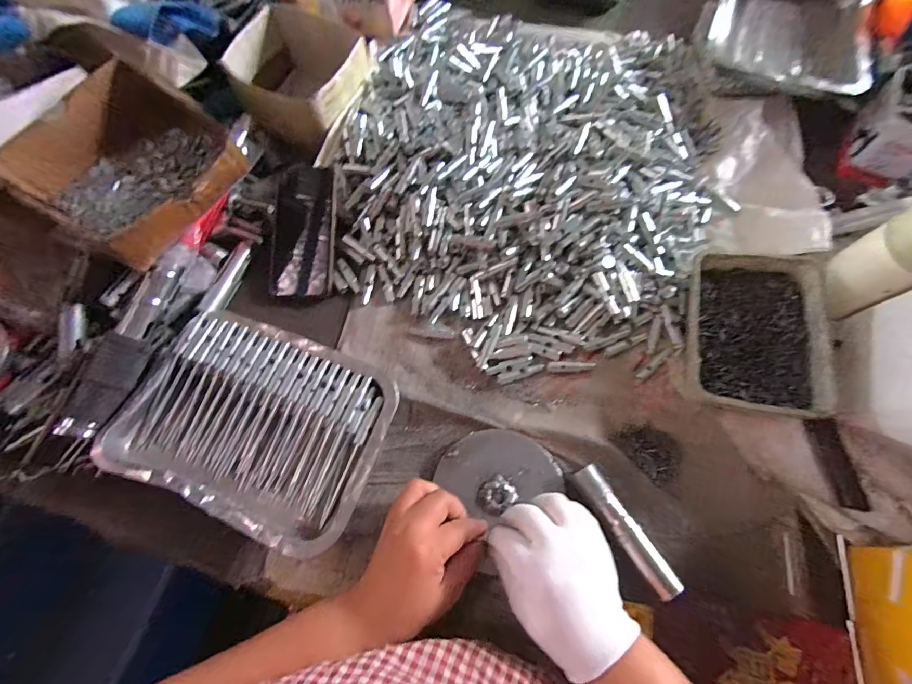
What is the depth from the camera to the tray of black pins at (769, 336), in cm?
42.7
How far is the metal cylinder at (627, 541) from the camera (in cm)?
36.9
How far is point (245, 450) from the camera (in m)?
0.39
